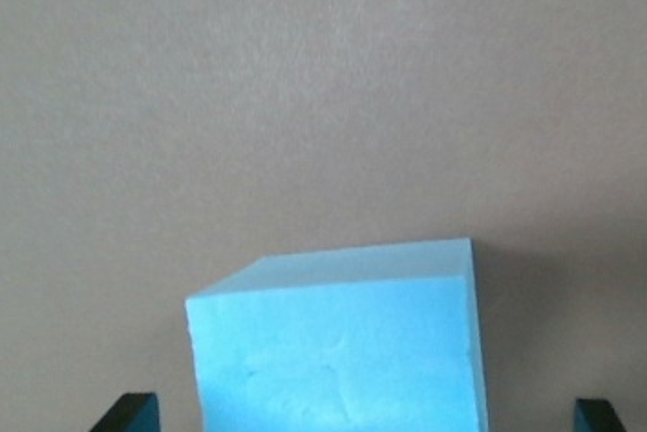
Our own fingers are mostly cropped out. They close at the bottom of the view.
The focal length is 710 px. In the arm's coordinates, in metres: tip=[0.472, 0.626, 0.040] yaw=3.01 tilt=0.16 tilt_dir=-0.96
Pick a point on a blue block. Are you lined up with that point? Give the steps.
Blue block: pixel (344, 427)
Going straight down, the gripper lands at: (372, 412)
Offset right in the picture ≈ -0.003 m
Offset up in the picture ≈ 0.003 m
Picture right, in the arm's axes = (cos(yaw), sin(yaw)) = (cos(3.01), sin(3.01)) = (-0.991, 0.131)
Picture up, in the arm's axes = (-sin(yaw), cos(yaw)) = (-0.131, -0.991)
Move = offset right * picture right + offset up * picture up = -0.003 * (-0.991, 0.131) + 0.003 * (-0.131, -0.991) = (0.003, -0.003) m
Target = tip + move = (0.472, 0.626) + (0.003, -0.003) = (0.475, 0.623) m
Length of the move = sqrt(0.003^2 + (-0.003)^2) = 0.004 m
Lined up (within 0.02 m)? 0.004 < 0.02, so yes
